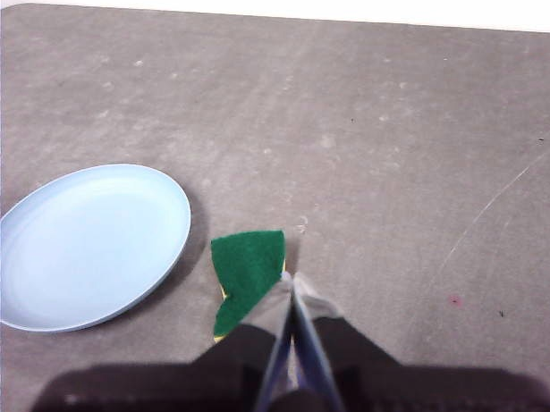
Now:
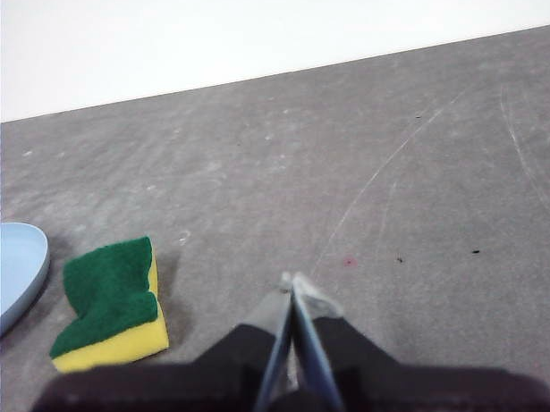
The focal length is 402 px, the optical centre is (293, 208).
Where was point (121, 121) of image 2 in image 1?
[228, 46]
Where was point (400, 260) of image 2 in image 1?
[502, 314]
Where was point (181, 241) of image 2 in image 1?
[300, 228]
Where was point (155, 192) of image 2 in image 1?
[271, 159]
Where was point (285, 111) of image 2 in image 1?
[402, 85]
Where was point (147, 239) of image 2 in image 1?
[281, 232]
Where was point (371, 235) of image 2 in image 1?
[478, 277]
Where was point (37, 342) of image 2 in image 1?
[184, 298]
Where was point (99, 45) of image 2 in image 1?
out of view
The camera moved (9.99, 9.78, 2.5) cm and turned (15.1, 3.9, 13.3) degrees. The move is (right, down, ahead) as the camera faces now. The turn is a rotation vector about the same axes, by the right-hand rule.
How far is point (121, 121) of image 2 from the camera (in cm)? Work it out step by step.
Match in image 1: (228, 46)
Lens distortion: small
Corrected for the turn = (228, 46) rotated by (-15.1, -3.9, -13.3) degrees = (182, 178)
Parallax in x = 182 − 121 = 61 px
Pixels from centre = 182 − 293 = -111 px
Depth = (focal length × move right − pixels from centre × move ahead) / parallax = (402 × 9.99 − (-111) × 2.5) / 61 = (4015.98 − (-277.5)) / 61 = 4293.48 / 61 = 70.4 cm
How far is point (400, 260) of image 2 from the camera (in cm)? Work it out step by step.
Match in image 1: (502, 314)
Lens distortion: small
Corrected for the turn = (502, 314) rotated by (-15.1, -3.9, -13.3) degrees = (518, 378)
Parallax in x = 518 − 400 = 118 px
Pixels from centre = 518 − 293 = 225 px
Depth = (focal length × move right − pixels from centre × move ahead) / parallax = (402 × 9.99 − 225 × 2.5) / 118 = (4015.98 − 562.5) / 118 = 3453.48 / 118 = 29.3 cm
